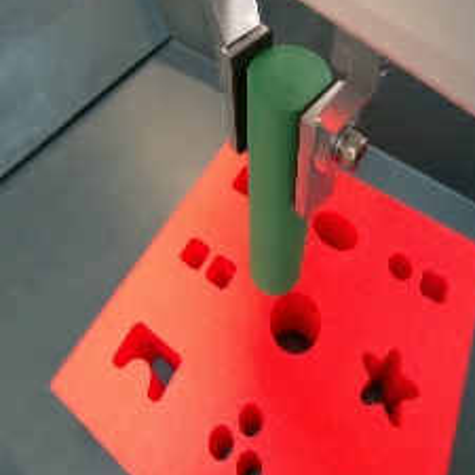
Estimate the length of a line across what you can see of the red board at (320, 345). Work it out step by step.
Physical size ≈ 24.7 cm
Opposite edges: (106, 306), (465, 373)
Size in the image = sqrt((465 - 106)^2 + (373 - 306)^2) = 365 px
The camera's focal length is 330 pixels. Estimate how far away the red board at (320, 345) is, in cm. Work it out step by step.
Depth = focal length * physical size / size in the image = 330 * 24.7 / 365 = 22.3 cm
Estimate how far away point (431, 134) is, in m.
0.336
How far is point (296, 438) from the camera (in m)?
0.195
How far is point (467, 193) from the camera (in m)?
0.337
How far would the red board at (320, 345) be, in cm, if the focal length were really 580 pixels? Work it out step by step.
Depth = focal length * physical size / size in the image = 580 * 24.7 / 365 = 39.2 cm
